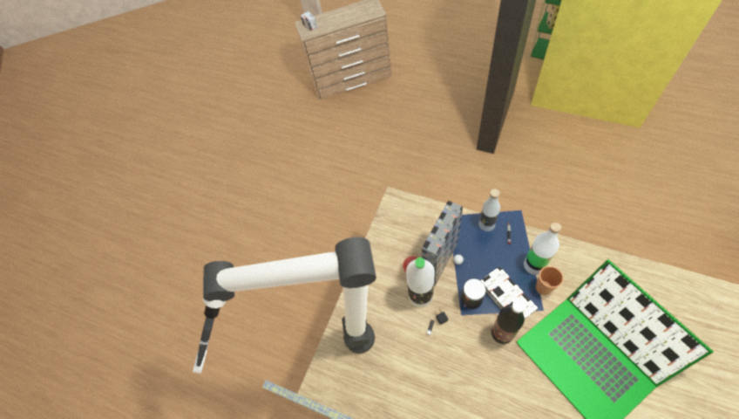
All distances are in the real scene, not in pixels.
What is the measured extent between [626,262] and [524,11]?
1048 mm

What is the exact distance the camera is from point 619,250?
2274 millimetres

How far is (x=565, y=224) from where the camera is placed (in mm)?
2373

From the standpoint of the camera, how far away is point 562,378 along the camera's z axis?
1408 millimetres

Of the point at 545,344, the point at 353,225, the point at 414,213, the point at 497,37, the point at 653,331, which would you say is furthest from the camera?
the point at 353,225

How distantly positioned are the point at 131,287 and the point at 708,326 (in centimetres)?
262.3

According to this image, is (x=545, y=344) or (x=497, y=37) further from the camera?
(x=497, y=37)

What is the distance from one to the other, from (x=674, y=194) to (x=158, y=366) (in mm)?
2830

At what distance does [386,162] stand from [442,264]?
4.121 ft

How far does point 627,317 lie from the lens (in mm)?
1381

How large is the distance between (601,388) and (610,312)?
234 mm

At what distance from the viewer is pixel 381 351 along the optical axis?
1521 millimetres

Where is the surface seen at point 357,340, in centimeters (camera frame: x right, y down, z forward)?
(-3.7, 40.8, 140.0)

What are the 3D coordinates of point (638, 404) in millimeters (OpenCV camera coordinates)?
(813, 589, 1351)

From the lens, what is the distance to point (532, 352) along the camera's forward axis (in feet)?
4.776

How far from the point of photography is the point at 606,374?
1.398 m

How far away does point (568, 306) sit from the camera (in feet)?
4.967

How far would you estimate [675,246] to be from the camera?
225.1 centimetres

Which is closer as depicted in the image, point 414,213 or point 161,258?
point 414,213

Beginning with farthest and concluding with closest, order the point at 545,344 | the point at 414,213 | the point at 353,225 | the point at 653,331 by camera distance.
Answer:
the point at 353,225
the point at 414,213
the point at 545,344
the point at 653,331

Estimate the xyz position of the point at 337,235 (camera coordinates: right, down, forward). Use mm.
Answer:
(-177, 143, 2490)

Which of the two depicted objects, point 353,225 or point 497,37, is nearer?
point 497,37

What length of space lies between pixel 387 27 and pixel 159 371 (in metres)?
2.273
